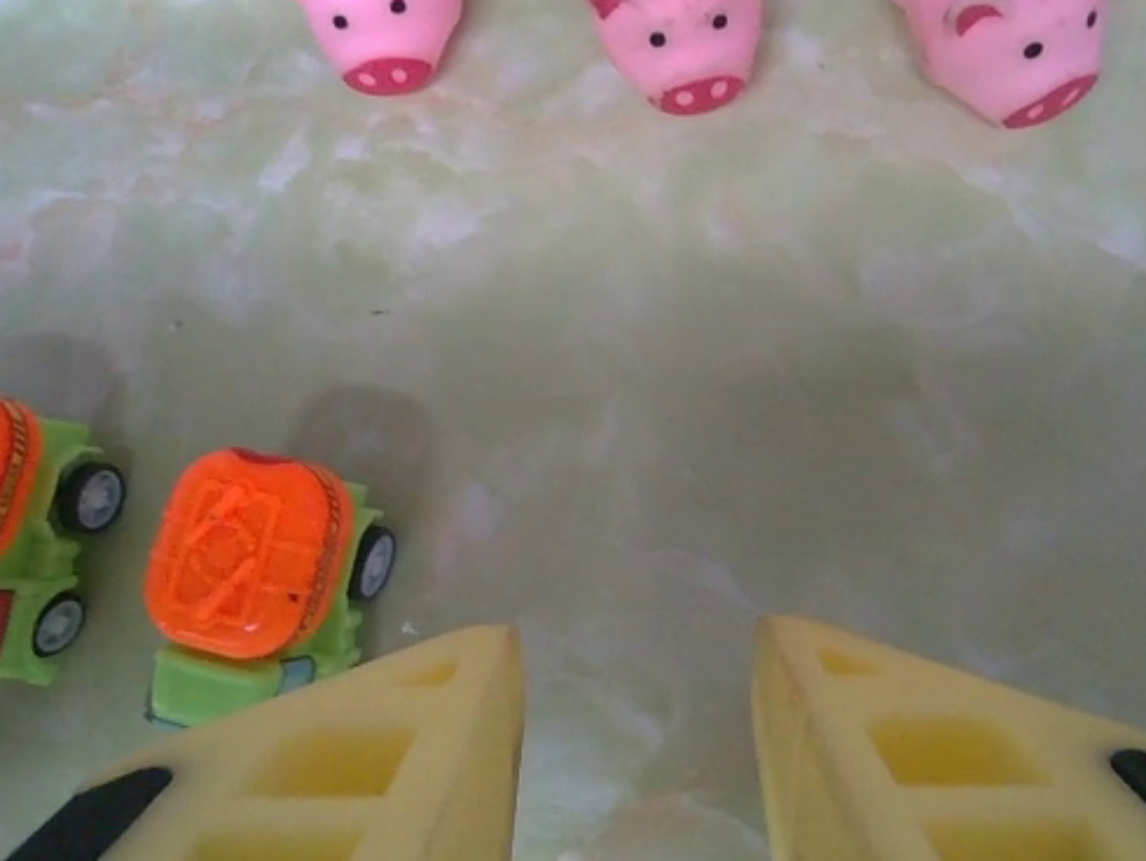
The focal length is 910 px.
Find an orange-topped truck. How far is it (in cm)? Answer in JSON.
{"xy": [270, 546], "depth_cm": 13.1}
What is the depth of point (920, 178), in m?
0.168
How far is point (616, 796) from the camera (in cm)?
14.7
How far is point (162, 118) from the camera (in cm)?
19.8
